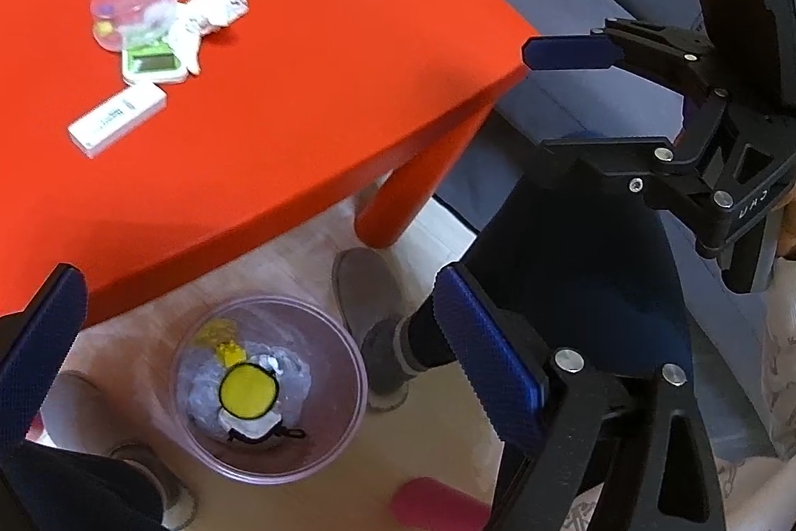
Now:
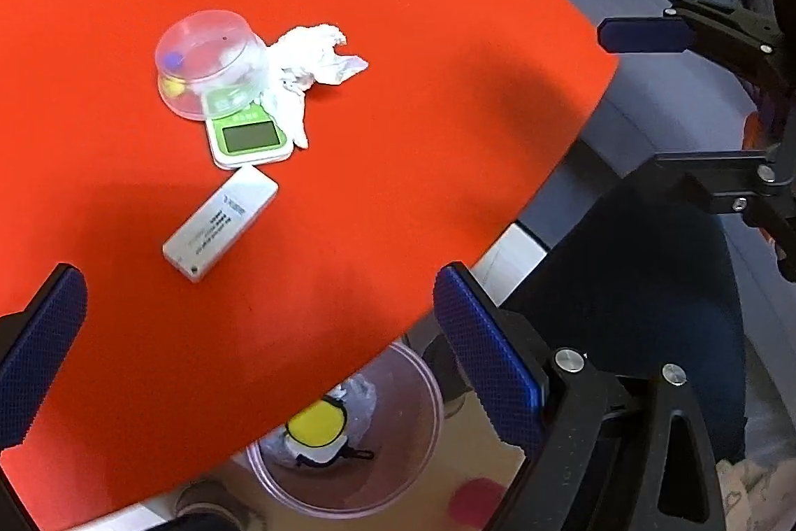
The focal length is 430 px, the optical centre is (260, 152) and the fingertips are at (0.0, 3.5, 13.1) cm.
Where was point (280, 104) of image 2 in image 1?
[180, 41]
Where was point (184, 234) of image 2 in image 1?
[86, 120]
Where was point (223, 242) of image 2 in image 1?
[114, 128]
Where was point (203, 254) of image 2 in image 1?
[98, 135]
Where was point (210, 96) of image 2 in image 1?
[129, 34]
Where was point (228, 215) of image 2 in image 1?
[121, 110]
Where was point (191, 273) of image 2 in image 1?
[87, 149]
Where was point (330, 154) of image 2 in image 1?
[219, 81]
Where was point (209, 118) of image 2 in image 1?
[125, 49]
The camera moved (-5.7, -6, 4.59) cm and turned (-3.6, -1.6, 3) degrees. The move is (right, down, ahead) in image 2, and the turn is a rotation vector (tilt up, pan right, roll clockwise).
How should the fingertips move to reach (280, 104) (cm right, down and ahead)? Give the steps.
Match in image 1: (180, 41)
Lens distortion: small
Corrected for the turn = (180, 41) rotated by (3.6, 1.6, -3) degrees = (185, 16)
Disparity in x = 185 - 280 = -95 px
Pixels from centre = 185 - 260 = -75 px
Depth = (focal length * move right - pixels from centre * move ahead) / disparity = (430 * (-5.7) - (-75) * 4.59) / (-95) = (-2451 - (-344.25)) / (-95) = -2106.75 / (-95) = 22.2 cm
Right of the camera = (x - centre x) * depth / focal length = (280 - 260) * 22.2 / 430 = 1.0 cm
Down from the camera = (y - centre y) * depth / focal length = (104 - 152) * 22.2 / 430 = -2.5 cm
Offset = (right, down, depth) - fingertips = (1.0, -2.5, 22.2) - (0.0, 3.5, 13.1) = (1.0, -6.0, 9.1) cm
Would the fingertips close on that exact spot? no
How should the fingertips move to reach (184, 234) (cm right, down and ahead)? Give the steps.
Match in image 1: (86, 120)
Lens distortion: small
Corrected for the turn = (86, 120) rotated by (3.6, 1.6, -3) degrees = (97, 102)
Disparity in y = 102 - 234 = -132 px
Pixels from centre = 102 - 152 = -50 px
Depth = (focal length * move down - pixels from centre * move ahead) / disparity = (430 * (-6) - (-50) * 4.59) / (-132) = (-2580 - (-229.5)) / (-132) = -2350.5 / (-132) = 17.8 cm
Right of the camera = (x - centre x) * depth / focal length = (184 - 260) * 17.8 / 430 = -3.1 cm
Down from the camera = (y - centre y) * depth / focal length = (234 - 152) * 17.8 / 430 = 3.4 cm
Offset = (right, down, depth) - fingertips = (-3.1, 3.4, 17.8) - (0.0, 3.5, 13.1) = (-3.1, -0.1, 4.7) cm
Would the fingertips close on that exact spot? no
